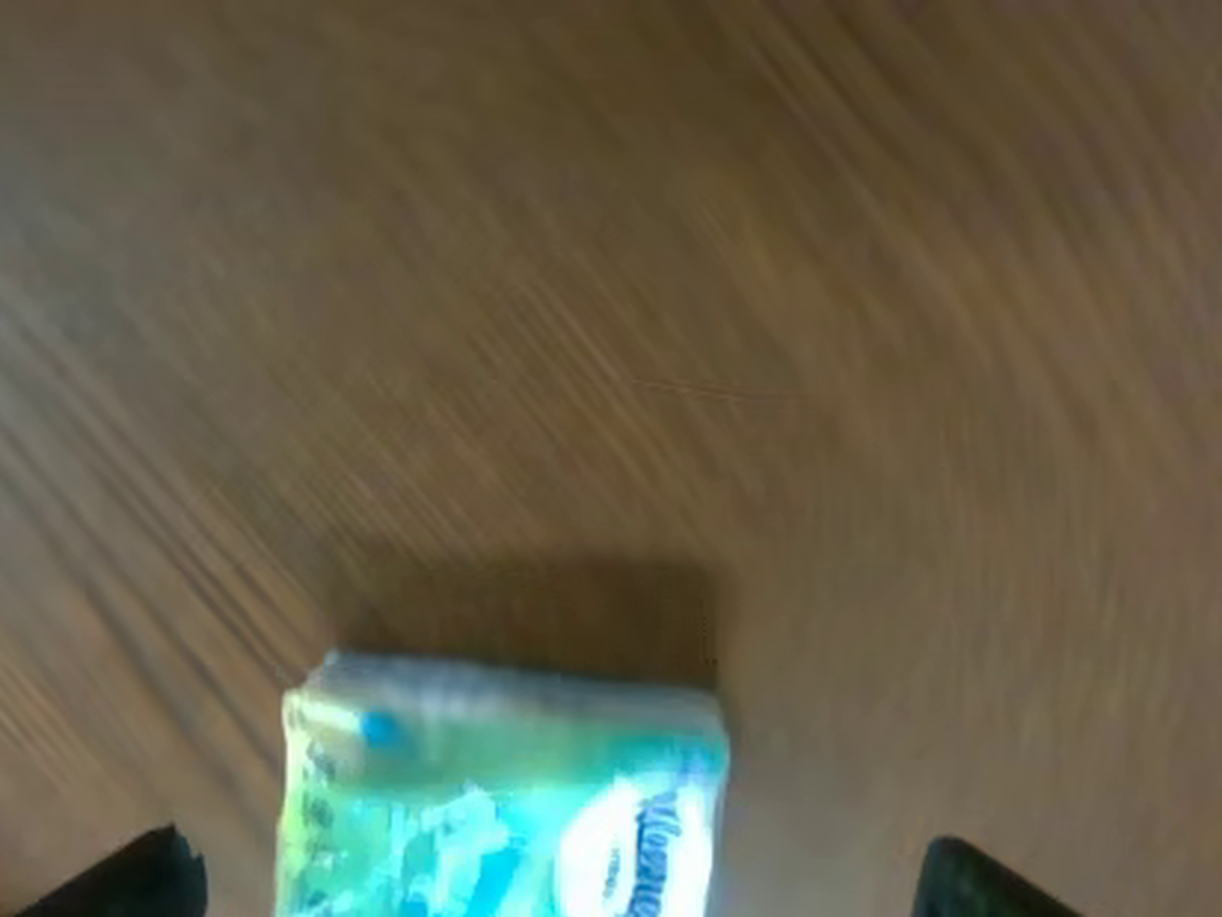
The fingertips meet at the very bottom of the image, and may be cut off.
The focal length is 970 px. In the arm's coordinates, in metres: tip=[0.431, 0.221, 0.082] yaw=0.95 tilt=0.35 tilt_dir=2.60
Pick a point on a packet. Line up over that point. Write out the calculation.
Packet: pixel (496, 826)
Where the gripper would land: (564, 706)
Offset right in the picture ≈ -0.011 m
Offset up in the picture ≈ -0.019 m
Picture right, in the arm's axes = (cos(yaw), sin(yaw)) = (cos(0.95), sin(0.95)) = (0.582, 0.813)
Picture up, in the arm's axes = (-sin(yaw), cos(yaw)) = (-0.813, 0.582)
Move = offset right × picture right + offset up × picture up = -0.011 × (0.582, 0.813) + (-0.019) × (-0.813, 0.582) = (0.009, -0.020) m
New position = tip + move = (0.431, 0.221) + (0.009, -0.020) = (0.440, 0.201) m
Length of the move = √(0.009² + (-0.020)²) = 0.022 m
Lined up before moving (within 0.02 m)? 0.022 ≥ 0.02, so no
